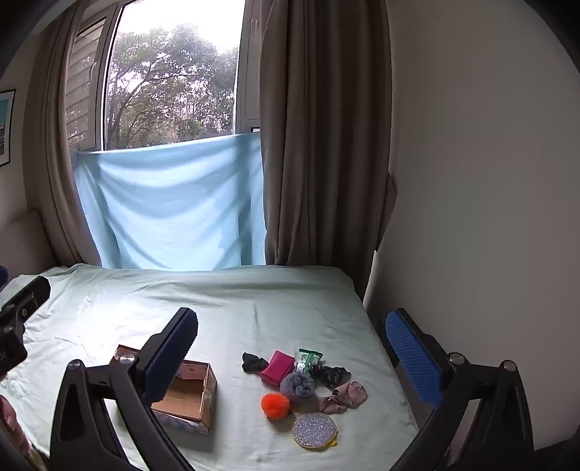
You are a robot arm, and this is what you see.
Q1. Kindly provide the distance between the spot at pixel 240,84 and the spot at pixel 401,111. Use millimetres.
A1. The distance is about 742 mm.

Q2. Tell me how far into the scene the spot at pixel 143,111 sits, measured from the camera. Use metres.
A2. Around 0.89 m.

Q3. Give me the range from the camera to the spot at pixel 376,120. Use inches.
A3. I'd estimate 32 in.

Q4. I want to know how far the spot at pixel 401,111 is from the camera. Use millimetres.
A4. The camera is 717 mm from the spot at pixel 401,111.

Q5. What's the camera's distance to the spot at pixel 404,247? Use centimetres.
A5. 80 cm, roughly.

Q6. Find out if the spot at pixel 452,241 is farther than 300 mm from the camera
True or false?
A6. True

